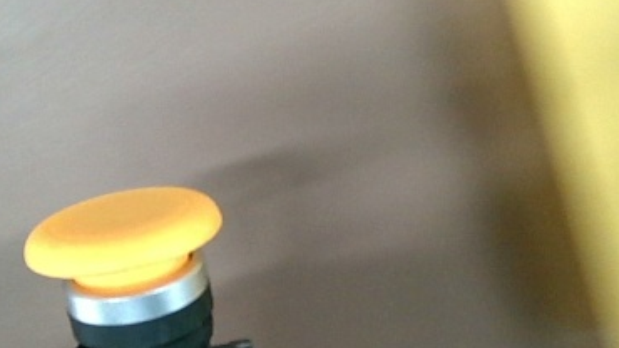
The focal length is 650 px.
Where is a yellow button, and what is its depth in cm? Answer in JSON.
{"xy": [119, 245], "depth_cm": 11.8}
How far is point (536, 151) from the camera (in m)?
0.212
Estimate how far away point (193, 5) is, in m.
0.204
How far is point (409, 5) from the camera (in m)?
0.202
